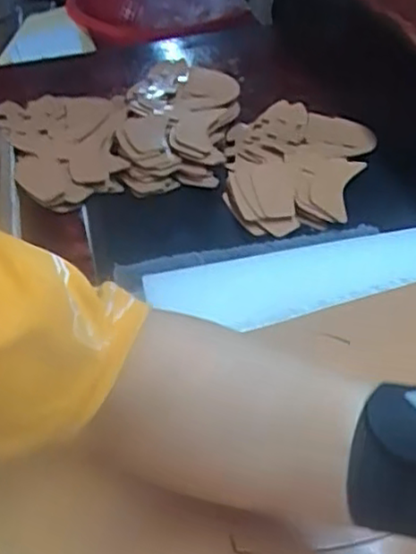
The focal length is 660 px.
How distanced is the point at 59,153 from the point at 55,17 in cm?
77.0

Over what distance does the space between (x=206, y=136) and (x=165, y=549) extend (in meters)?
0.445

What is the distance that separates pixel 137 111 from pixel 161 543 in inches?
20.49

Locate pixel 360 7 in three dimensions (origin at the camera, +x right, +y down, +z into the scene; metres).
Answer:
(0.154, -0.270, 0.697)

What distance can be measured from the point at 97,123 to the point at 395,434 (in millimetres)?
582

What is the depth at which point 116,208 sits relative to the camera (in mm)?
650

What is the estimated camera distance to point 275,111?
742mm

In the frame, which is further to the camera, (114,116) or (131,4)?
(131,4)

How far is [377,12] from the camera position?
0.670 m

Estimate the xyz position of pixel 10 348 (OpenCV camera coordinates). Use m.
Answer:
(-0.081, 0.029, 0.269)

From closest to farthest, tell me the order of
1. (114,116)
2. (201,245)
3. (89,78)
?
(201,245) < (114,116) < (89,78)

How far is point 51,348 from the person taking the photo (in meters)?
0.280

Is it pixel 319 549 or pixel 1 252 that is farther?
pixel 319 549

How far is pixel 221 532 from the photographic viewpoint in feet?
1.085

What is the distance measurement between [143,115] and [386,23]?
0.852 feet

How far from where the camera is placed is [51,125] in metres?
0.753

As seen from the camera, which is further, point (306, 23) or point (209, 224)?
point (306, 23)

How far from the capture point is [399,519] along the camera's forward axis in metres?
0.250

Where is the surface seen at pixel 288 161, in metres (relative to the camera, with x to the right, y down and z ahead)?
(0.078, -0.111, 0.655)

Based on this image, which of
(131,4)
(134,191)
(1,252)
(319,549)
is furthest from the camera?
(131,4)

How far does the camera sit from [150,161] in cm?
64.8

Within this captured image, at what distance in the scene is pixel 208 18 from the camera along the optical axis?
119.0cm

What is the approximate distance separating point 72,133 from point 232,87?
7.30 inches
